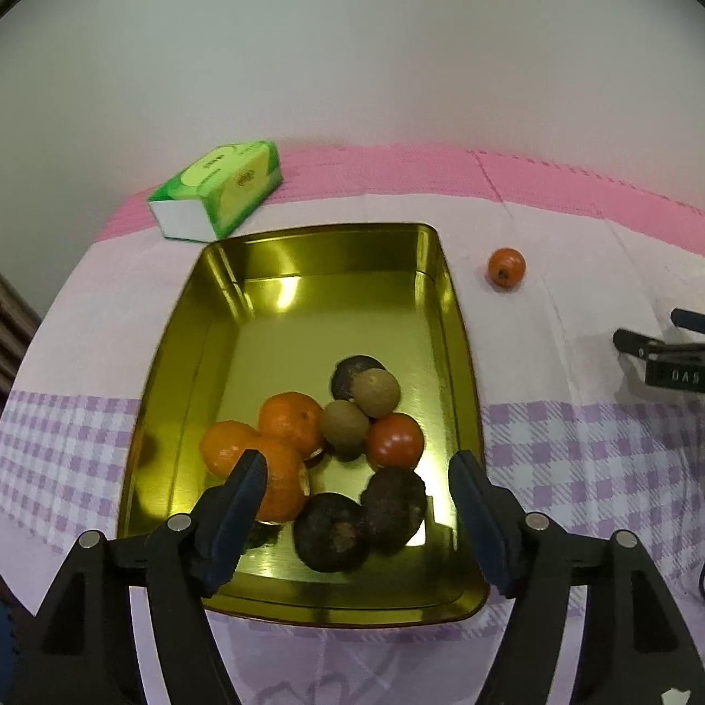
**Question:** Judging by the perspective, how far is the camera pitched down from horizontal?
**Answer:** About 56°

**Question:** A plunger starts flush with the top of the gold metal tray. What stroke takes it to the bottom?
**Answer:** About 0.04 meters

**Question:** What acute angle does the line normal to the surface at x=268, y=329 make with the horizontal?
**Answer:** About 89°

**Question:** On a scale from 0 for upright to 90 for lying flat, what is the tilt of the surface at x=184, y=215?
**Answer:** About 2°

